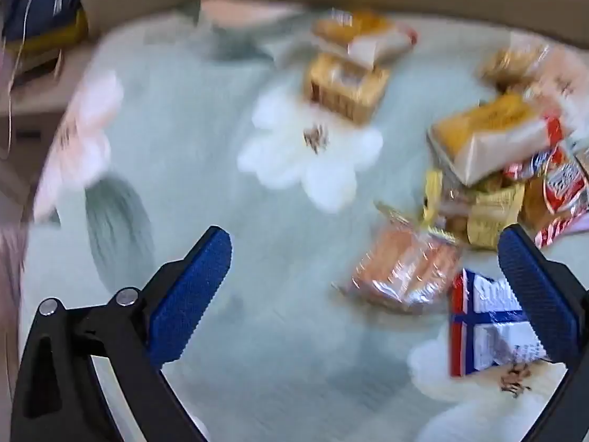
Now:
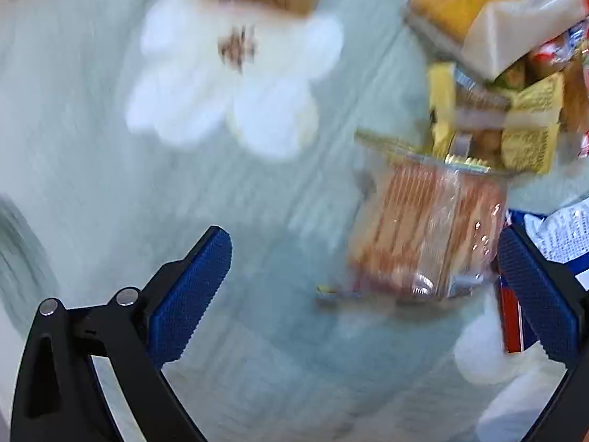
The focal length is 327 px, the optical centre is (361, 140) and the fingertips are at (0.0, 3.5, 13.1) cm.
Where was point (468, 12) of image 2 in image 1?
[463, 139]
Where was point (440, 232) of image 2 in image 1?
[409, 267]
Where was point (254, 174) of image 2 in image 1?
[311, 215]
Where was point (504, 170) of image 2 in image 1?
[468, 244]
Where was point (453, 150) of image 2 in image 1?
[435, 225]
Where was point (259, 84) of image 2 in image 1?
[324, 163]
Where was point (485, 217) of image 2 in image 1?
[442, 266]
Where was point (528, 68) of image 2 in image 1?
[504, 180]
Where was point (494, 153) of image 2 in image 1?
[462, 232]
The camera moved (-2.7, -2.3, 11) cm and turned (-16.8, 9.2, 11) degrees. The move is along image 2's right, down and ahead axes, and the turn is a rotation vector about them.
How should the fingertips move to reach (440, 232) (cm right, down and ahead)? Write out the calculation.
In image 1: (409, 267)
Lens distortion: too large to triangulate
Estimated depth ≈ 14.5 cm
Right of the camera ≈ 3.7 cm
Down from the camera ≈ 4.3 cm
Offset = (right, down, depth) - fingertips = (3.7, 4.3, 14.5) - (0.0, 3.5, 13.1) = (3.7, 0.8, 1.4) cm
Is that point where the fingertips would close? maybe
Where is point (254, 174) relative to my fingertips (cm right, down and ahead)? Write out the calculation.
In image 1: (311, 215)
Lens distortion: small
With the camera's turn undone = (311, 215) rotated by (16.8, -9.2, -11) degrees = (264, 132)
Parallax in y = 132 - 174 = -42 px
Pixels from centre = 132 - 140 = -8 px
Depth = (focal length · move down - pixels from centre · move ahead) / parallax = (327 · (-2.3) - (-8) · 11) / (-42) = (-752.1 - (-88)) / (-42) = -664.1 / (-42) = 15.8 cm
Right of the camera ≈ -5.4 cm
Down from the camera ≈ 1.7 cm
Offset = (right, down, depth) - fingertips = (-5.4, 1.7, 15.8) - (0.0, 3.5, 13.1) = (-5.4, -1.8, 2.7) cm
Is that point where the fingertips would close? no
